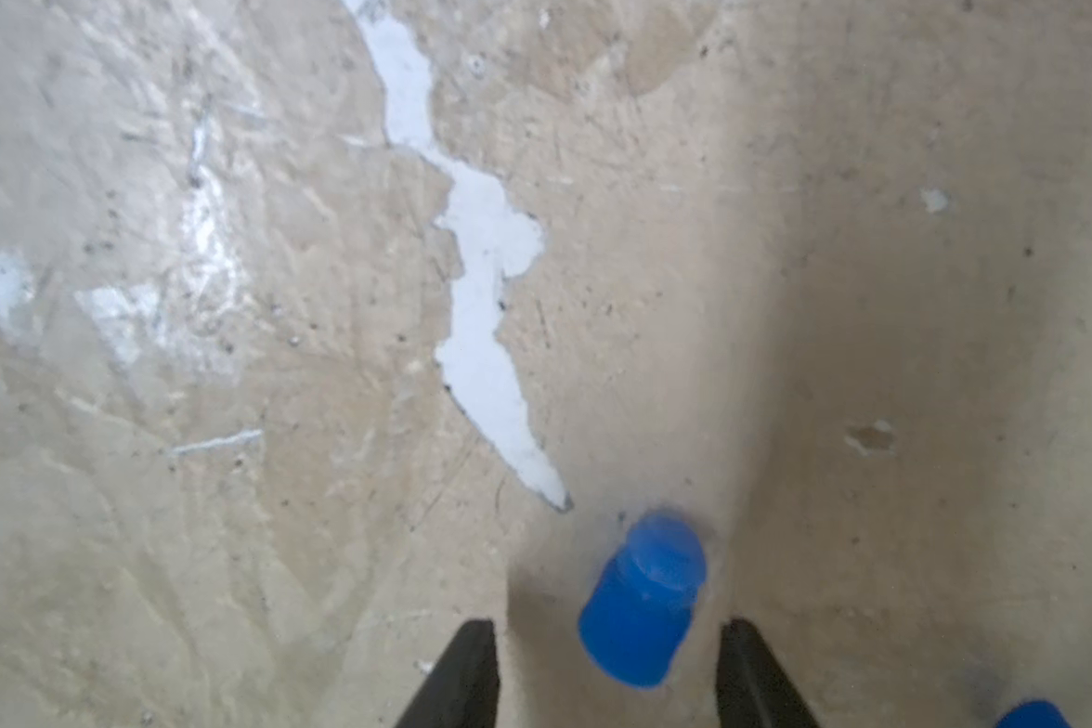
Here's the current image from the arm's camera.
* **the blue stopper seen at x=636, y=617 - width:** 0.015 m
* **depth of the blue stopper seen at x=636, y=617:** 0.096 m
